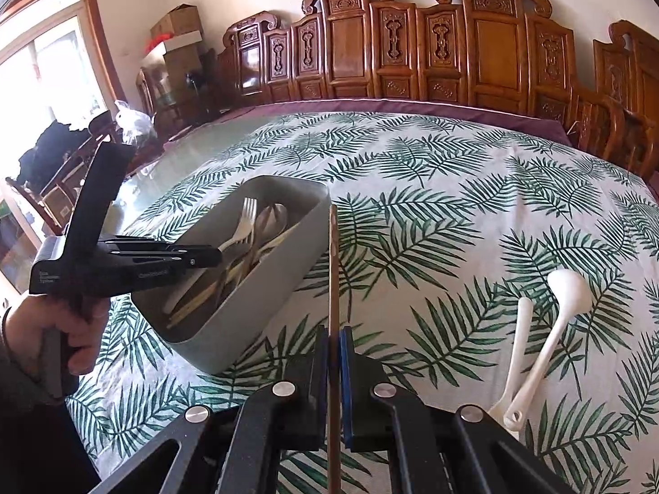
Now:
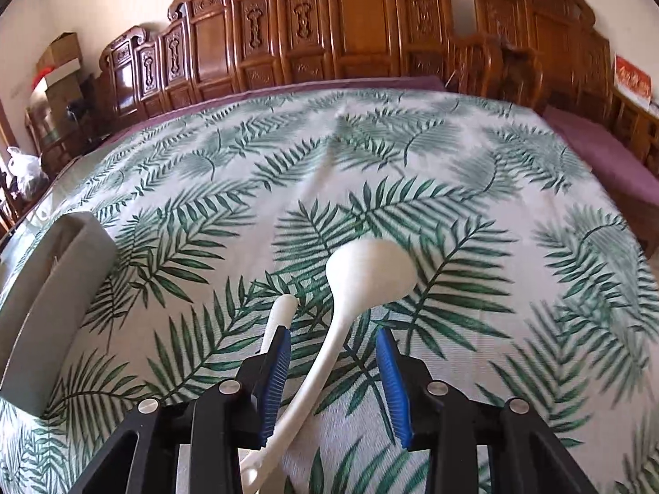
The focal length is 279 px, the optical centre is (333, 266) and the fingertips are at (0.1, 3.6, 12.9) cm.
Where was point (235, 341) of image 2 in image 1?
[491, 324]
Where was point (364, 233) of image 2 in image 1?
[558, 264]
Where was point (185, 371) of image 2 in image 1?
[451, 343]
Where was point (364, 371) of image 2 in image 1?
[567, 353]
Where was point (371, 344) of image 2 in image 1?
[570, 338]
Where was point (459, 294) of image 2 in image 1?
[608, 317]
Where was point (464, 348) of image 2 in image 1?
[611, 349]
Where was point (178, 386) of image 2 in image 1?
[445, 354]
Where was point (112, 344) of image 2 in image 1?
[354, 313]
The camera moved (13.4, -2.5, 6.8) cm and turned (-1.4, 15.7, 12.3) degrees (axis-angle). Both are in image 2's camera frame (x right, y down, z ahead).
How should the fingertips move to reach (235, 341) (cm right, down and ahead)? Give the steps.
Same point in image 1: (491, 324)
Lens distortion: too large to triangulate
Depth ~ 15.5 cm
Right of the camera ~ -5.8 cm
Down from the camera ~ 4.5 cm
Offset = (right, down, depth) - fingertips = (-5.8, 4.5, 15.5) - (0.1, 3.6, 12.9) = (-5.9, 0.9, 2.6) cm
Between the fingers? no
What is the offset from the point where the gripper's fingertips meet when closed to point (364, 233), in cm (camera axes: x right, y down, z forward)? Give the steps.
Same point in image 1: (558, 264)
Lens distortion: too large to triangulate
Depth ~ 19.8 cm
Right of the camera = (x - centre x) * depth / focal length = (364 - 333) * 19.8 / 279 = 2.2 cm
Down from the camera = (y - centre y) * depth / focal length = (233 - 266) * 19.8 / 279 = -2.3 cm
Offset = (right, down, depth) - fingertips = (2.2, -2.3, 19.8) - (0.1, 3.6, 12.9) = (2.1, -5.9, 6.9) cm
Between the fingers? no
